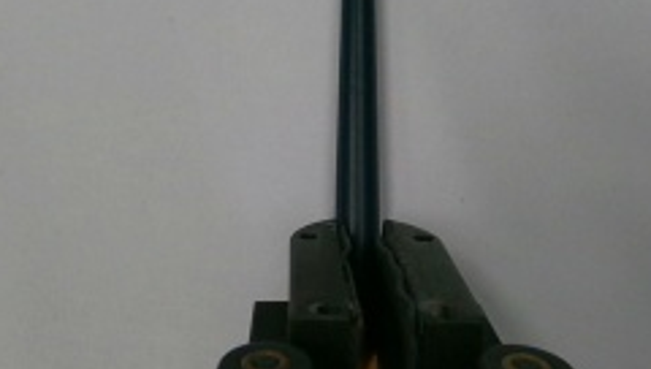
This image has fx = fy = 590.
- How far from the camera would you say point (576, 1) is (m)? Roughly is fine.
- 0.12 meters
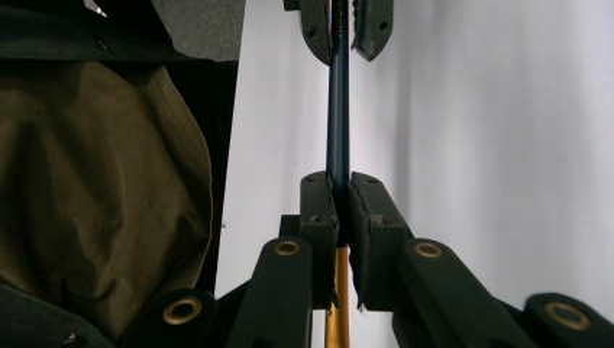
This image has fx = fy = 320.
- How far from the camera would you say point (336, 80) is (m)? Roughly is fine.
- 0.10 meters
